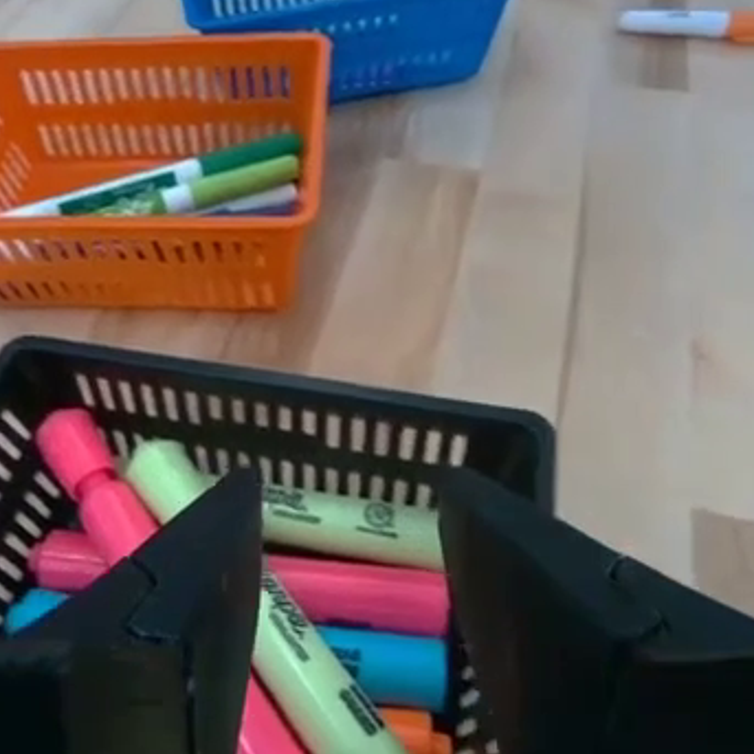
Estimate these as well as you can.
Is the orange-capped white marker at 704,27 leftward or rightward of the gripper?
The orange-capped white marker at 704,27? right.

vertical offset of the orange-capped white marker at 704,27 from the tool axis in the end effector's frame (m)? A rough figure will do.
Moving 0.10 m up aligns it.

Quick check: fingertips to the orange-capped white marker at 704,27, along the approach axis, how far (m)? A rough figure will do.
Close to 0.31 m.

